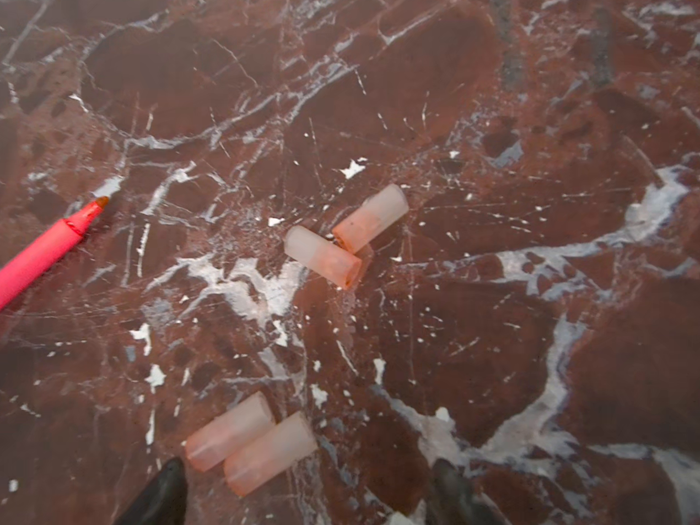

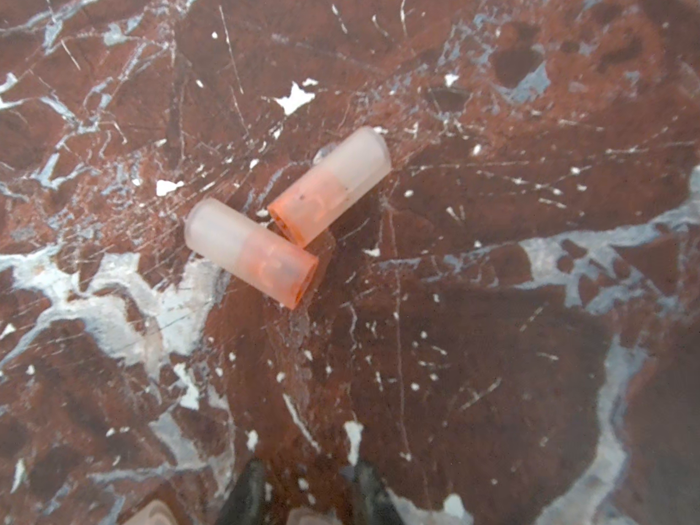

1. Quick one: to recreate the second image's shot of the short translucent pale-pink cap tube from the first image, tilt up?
no
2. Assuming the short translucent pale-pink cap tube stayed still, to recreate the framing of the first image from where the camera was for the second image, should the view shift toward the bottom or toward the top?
toward the top
